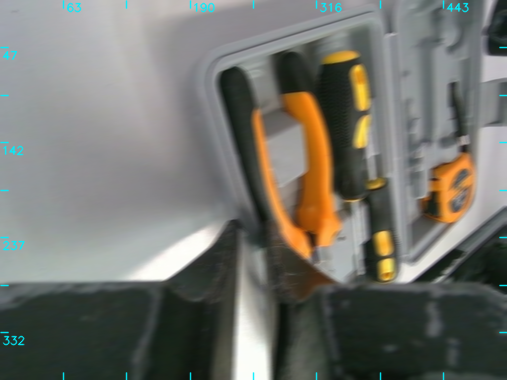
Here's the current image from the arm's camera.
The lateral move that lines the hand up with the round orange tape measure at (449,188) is six inches right.
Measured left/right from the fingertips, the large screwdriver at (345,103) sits two inches right.
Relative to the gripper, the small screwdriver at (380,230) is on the right.
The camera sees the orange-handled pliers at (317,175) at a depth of six inches.
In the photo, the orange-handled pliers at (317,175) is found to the right of the gripper.
